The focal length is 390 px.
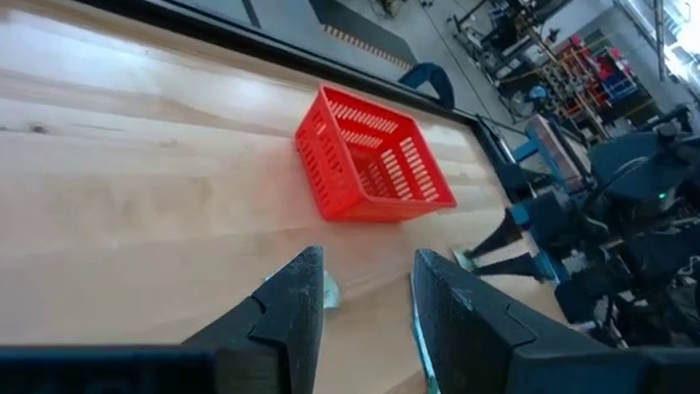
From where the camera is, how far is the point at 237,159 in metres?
0.295

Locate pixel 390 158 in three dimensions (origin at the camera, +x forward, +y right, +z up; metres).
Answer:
(0.437, 0.044, 0.043)

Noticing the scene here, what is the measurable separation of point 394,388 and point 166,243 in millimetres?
191

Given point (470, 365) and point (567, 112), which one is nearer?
point (470, 365)

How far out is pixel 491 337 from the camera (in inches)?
2.61

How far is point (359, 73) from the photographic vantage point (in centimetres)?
50.4

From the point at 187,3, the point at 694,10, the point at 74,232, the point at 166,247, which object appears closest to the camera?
the point at 74,232

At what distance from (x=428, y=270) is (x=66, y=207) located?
18.9 centimetres

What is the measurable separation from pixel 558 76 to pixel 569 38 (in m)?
0.346

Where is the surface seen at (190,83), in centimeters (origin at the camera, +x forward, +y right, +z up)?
(30.1, -12.4, 8.9)

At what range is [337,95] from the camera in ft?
1.128

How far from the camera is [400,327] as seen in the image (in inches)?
12.89

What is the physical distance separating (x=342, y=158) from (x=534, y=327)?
25.1 centimetres

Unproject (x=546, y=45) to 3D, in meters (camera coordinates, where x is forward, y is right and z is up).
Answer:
(3.591, 1.778, 1.369)

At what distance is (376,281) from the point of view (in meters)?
0.336

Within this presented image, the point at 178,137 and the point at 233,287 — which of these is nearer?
the point at 233,287

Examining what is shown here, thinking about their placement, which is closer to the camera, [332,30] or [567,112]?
[332,30]

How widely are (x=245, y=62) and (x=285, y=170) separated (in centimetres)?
11.9

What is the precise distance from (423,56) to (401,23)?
405 mm

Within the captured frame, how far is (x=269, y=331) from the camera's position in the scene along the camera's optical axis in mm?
62

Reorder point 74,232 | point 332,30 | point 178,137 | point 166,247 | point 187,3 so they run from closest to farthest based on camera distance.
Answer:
point 74,232
point 166,247
point 178,137
point 187,3
point 332,30

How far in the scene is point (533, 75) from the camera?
3706 millimetres

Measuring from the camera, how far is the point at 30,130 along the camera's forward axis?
0.655 ft
